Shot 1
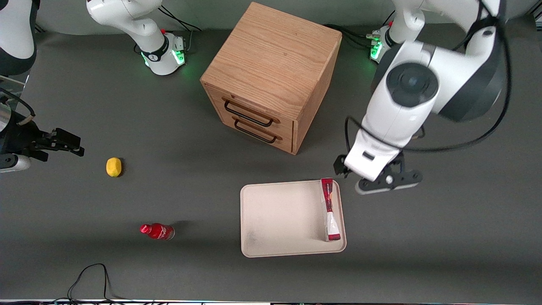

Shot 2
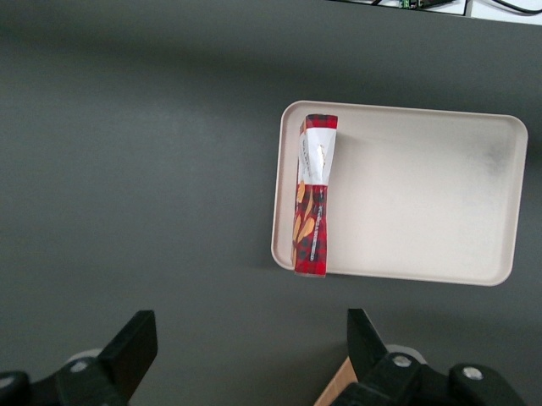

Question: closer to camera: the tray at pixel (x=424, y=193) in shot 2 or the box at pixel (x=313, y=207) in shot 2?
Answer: The box

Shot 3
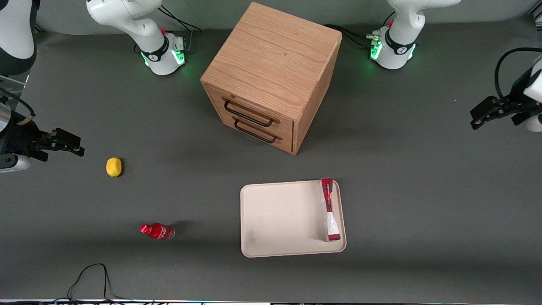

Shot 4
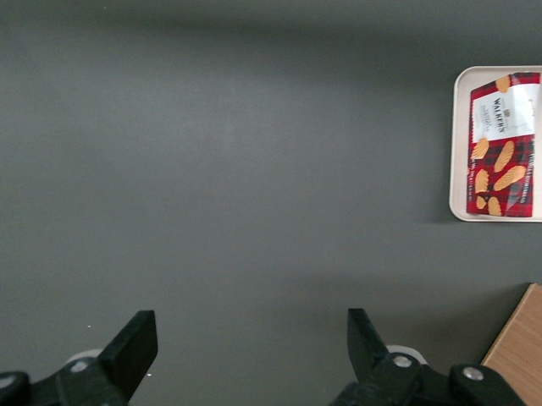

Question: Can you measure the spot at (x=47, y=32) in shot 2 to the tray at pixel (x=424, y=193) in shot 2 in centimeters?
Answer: Around 65.2cm

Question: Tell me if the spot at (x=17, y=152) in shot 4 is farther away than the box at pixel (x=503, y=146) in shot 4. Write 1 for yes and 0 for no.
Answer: 1

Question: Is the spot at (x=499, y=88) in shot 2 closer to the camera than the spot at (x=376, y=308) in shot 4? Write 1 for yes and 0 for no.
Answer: 1

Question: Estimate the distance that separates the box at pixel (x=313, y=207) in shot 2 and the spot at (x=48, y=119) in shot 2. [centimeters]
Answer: Around 45.8cm

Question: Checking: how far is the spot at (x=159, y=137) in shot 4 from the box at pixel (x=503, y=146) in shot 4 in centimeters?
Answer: Around 57.0cm

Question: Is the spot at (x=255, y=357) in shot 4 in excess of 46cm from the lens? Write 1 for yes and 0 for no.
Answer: 1

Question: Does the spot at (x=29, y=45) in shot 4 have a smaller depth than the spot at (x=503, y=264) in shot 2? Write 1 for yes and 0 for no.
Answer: 0

